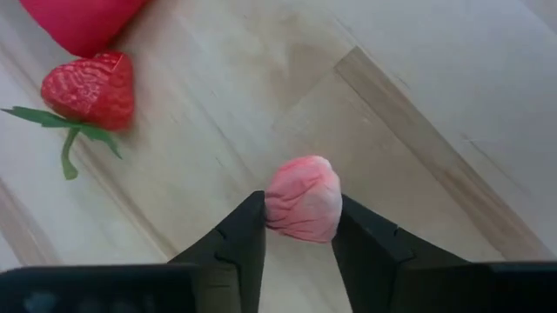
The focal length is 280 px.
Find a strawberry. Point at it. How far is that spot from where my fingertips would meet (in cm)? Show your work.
Where the fingertips would meet: pixel (303, 205), depth ≈ 10.9 cm
Strawberry: pixel (88, 86), depth ≈ 10.5 cm
Ahead = object depth − fingertip depth = 10.5 − 10.9 = -0.4 cm
Right of the fingertips ≈ -8.1 cm
Down from the fingertips ≈ -4.5 cm
Total distance = √(ahead² + right² + down²) = √((-0.4)² + (-8.1)² + (-4.5)²) = 9.3 cm
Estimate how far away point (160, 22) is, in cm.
12.1
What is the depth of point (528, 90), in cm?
9.2
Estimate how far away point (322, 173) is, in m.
0.086
